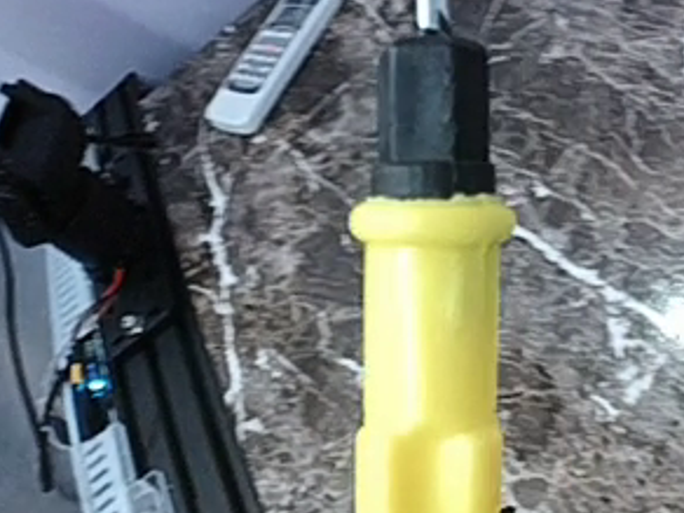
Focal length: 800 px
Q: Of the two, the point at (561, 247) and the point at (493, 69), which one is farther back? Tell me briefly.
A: I think the point at (493, 69).
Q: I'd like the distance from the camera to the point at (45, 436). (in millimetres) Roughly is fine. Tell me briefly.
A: That's 540 mm.
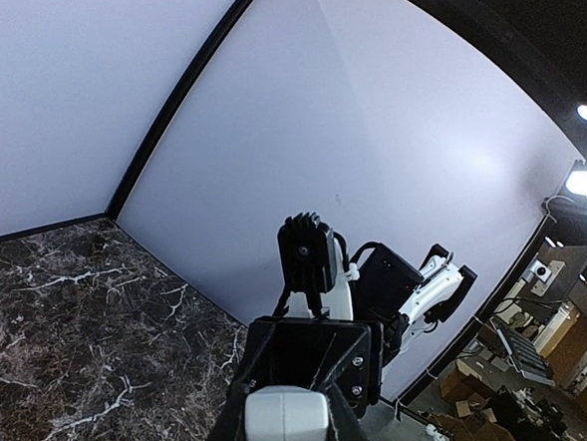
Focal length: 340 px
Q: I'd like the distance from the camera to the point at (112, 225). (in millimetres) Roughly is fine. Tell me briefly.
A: That's 821 mm.
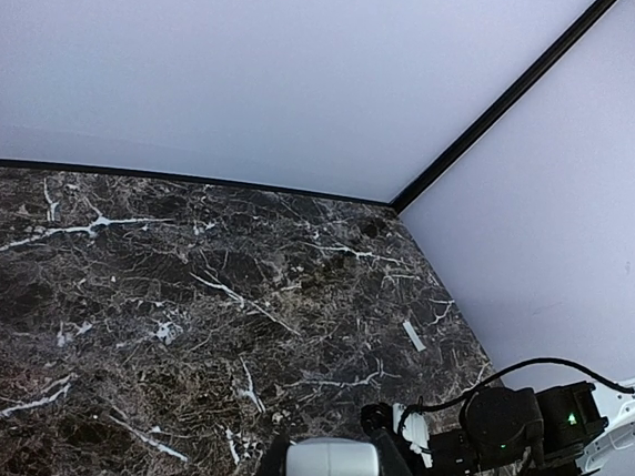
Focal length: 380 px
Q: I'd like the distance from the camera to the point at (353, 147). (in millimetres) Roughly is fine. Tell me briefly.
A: That's 761 mm.
